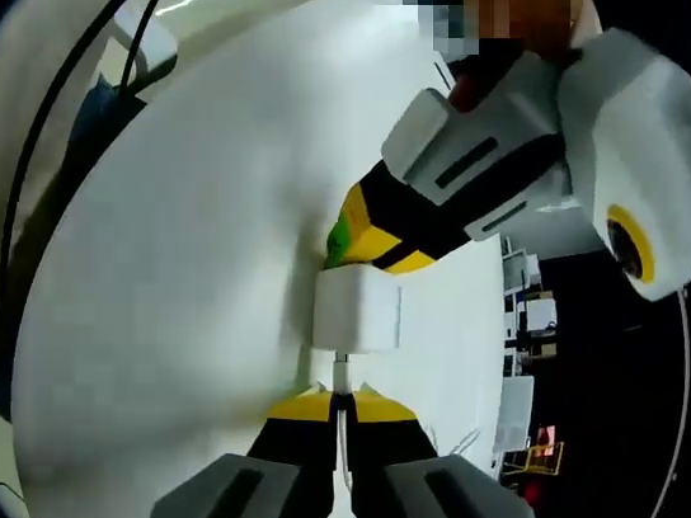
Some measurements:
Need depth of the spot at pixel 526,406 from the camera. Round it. 107 centimetres
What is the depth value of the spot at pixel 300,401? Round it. 9 centimetres
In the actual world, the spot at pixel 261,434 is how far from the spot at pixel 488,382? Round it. 71 centimetres
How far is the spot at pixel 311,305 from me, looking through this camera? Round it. 13 centimetres
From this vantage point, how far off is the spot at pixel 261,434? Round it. 7 centimetres
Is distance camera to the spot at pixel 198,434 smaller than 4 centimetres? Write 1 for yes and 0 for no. 0
